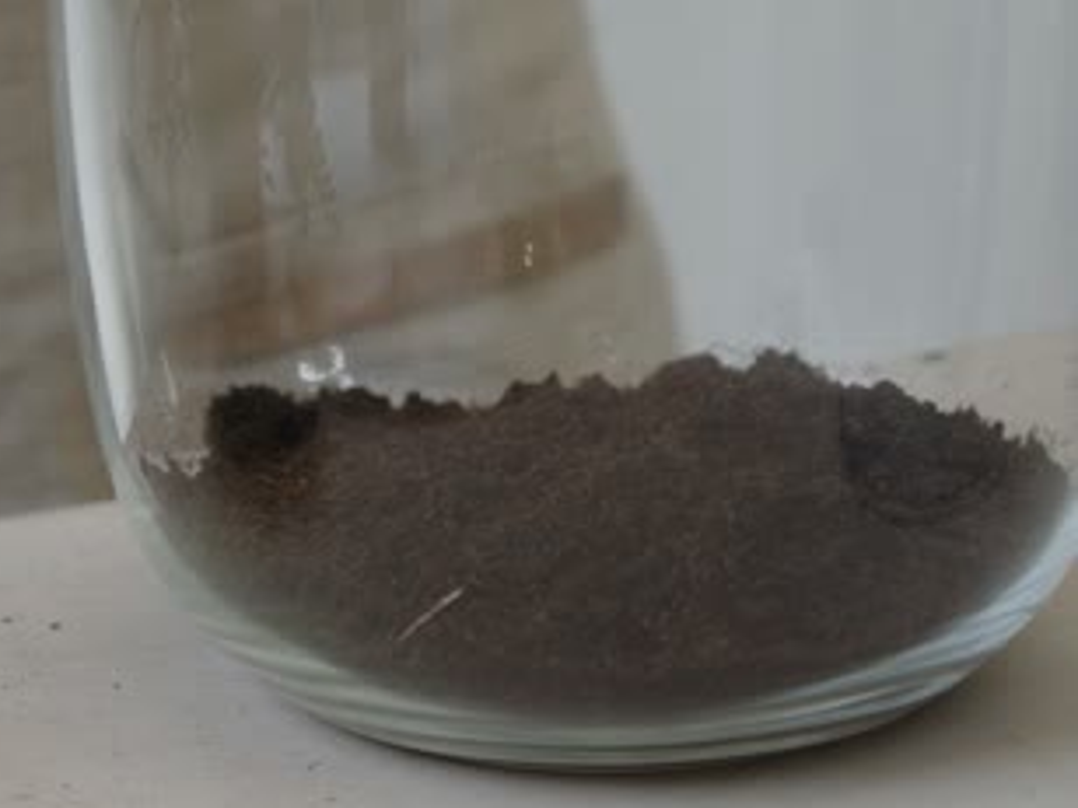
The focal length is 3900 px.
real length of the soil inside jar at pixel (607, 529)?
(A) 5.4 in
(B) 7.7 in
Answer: B
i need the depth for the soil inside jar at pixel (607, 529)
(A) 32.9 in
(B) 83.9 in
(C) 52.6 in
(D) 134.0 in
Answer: A
